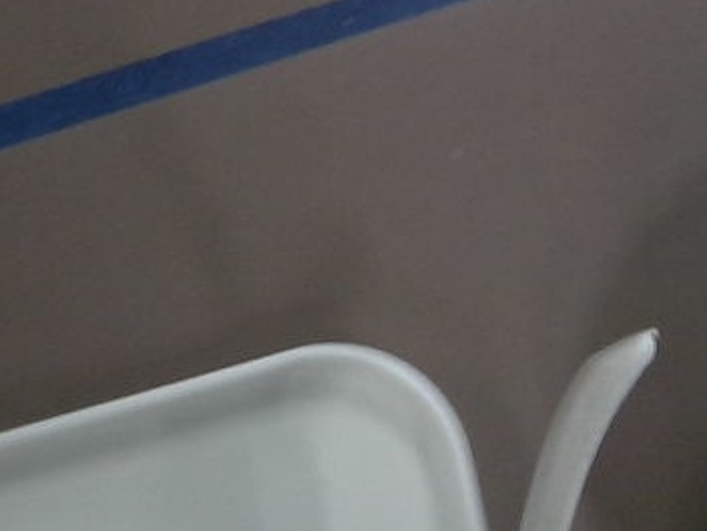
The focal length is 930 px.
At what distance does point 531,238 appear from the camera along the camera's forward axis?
22.4 cm

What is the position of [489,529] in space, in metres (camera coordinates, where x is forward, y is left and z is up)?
(0.221, -0.032, -0.061)

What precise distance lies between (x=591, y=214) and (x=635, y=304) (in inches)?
0.96

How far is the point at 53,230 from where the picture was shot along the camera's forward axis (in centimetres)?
22.1

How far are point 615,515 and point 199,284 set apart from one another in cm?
11.2

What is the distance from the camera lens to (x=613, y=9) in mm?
225

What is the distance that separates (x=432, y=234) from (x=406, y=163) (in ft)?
0.059

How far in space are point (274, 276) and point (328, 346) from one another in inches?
0.88

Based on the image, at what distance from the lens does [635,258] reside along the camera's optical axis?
0.224 m

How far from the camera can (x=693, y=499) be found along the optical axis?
8.77 inches

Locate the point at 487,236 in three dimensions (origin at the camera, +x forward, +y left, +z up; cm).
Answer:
(22.4, -3.2, 0.7)

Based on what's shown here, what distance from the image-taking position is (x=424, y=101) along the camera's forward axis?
22.4 centimetres

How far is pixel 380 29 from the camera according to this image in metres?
0.224

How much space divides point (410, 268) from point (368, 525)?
0.059m

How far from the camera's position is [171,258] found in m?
0.222

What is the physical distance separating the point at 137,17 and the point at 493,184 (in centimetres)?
9.3

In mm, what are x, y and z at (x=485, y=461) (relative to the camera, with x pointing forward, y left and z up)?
(222, -31, -46)

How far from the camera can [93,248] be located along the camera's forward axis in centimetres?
22.1
